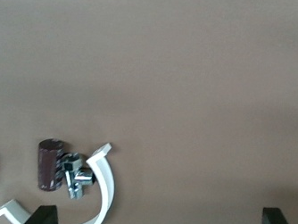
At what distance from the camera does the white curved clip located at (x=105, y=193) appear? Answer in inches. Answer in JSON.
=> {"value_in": 17.5}
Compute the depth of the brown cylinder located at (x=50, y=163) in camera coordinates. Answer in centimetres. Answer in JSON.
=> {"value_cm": 44.6}
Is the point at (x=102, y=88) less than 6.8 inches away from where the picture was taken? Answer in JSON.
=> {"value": false}
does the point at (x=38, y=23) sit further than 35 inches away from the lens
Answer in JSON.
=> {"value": false}
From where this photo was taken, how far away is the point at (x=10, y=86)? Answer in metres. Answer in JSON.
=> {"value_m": 0.447}
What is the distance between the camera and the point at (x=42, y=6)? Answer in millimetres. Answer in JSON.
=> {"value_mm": 403}
